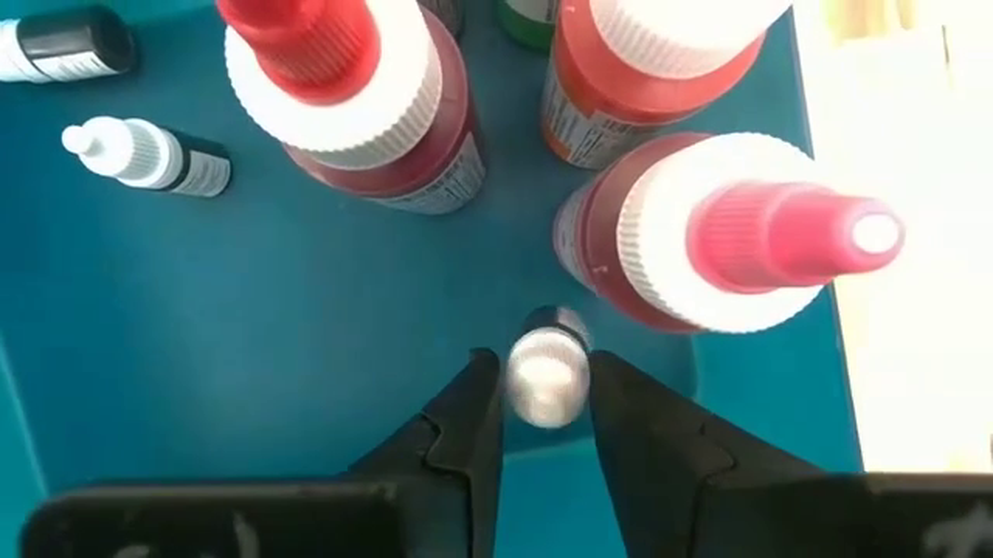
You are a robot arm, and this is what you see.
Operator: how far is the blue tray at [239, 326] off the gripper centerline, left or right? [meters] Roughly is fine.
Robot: left: 0.10 meters
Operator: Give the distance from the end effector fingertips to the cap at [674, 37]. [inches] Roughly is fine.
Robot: 3 inches
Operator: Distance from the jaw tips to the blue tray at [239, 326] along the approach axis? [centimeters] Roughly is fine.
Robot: 6 centimeters
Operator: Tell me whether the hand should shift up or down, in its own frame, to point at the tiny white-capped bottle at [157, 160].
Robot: up
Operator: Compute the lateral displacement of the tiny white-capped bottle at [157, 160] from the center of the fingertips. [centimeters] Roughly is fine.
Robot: left: 10 centimeters
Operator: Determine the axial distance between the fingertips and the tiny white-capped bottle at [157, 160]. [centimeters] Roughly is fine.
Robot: 4 centimeters
